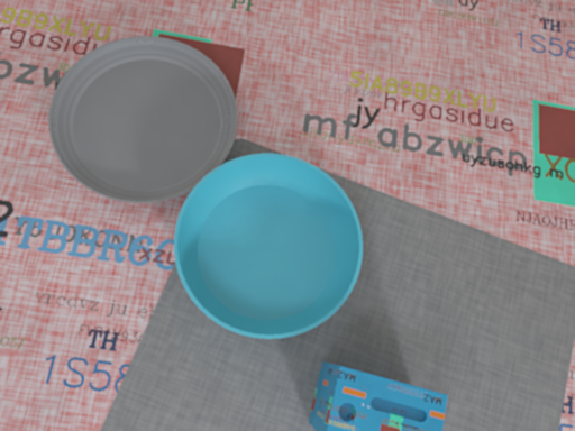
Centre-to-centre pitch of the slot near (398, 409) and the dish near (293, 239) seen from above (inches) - 5.9 in
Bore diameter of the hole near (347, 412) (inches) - 0.5 in
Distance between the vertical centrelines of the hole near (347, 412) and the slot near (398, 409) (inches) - 1.4 in
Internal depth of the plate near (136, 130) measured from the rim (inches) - 0.5 in
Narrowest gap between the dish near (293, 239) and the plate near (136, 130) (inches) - 0.4 in
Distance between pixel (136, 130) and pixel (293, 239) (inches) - 6.8 in
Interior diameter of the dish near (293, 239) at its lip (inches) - 5.7 in
